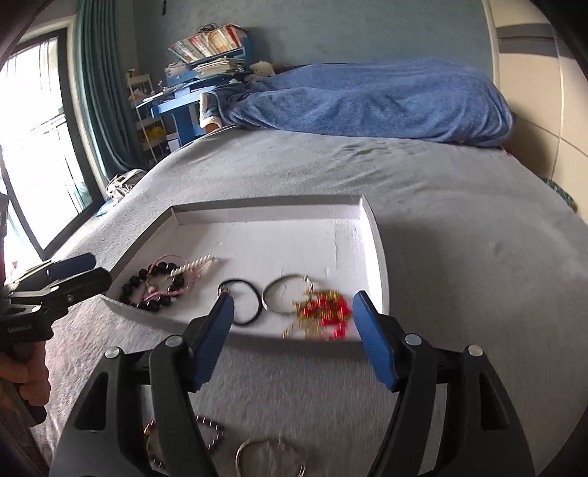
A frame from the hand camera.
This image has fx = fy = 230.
Operator: i need the depth for the spot at (400,180)
Report lengths in centimetres. Reply in plain English.
Robot: 39.2 cm from the camera.
Operator: So how far is the spot at (237,50) from the spot at (312,53), in centimetres? Reply in plain English.
Robot: Straight line: 54.3 cm.
Operator: depth check: the spot at (318,190) vs the spot at (237,50), which is farther
Reply in plain English.
Robot: That's the spot at (237,50).
Operator: Is the spot at (312,53) or the spot at (287,162) the nearer one? Reply in plain English.
Robot: I'd say the spot at (287,162).
Operator: Compute the depth of the spot at (225,255) in camera coordinates. Report lengths in centimetres. Reply in plain English.
Robot: It's roughly 26.6 cm from the lens.
Operator: i need the depth for the spot at (169,101)
Report lengths in centimetres. Reply in plain English.
Robot: The camera is 123.6 cm from the spot at (169,101).
